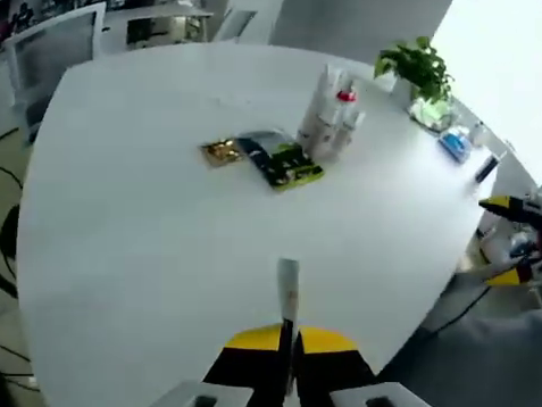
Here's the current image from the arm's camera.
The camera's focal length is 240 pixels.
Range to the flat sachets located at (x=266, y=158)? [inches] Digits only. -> 16.1
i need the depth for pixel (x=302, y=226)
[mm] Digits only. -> 341
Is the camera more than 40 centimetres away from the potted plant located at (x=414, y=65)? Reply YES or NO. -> YES
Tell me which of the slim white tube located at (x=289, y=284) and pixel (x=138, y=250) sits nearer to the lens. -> slim white tube located at (x=289, y=284)
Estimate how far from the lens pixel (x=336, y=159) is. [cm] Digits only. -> 46.9
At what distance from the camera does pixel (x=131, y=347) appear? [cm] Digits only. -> 18.6
